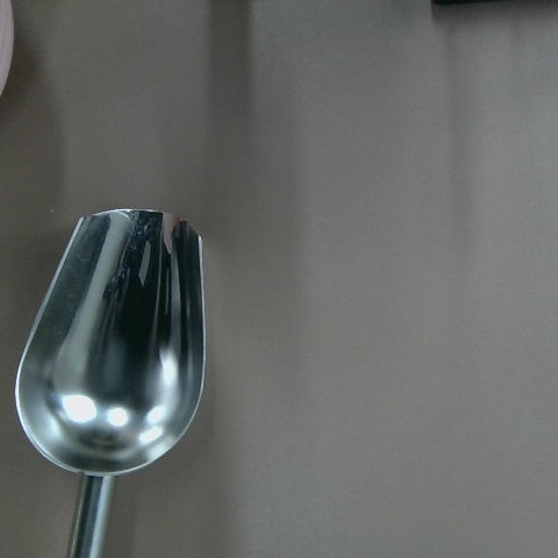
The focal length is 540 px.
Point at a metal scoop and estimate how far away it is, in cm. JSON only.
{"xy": [111, 377], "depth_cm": 28.4}
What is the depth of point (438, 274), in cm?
33.4
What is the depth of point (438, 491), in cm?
33.5
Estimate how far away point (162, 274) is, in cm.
30.4
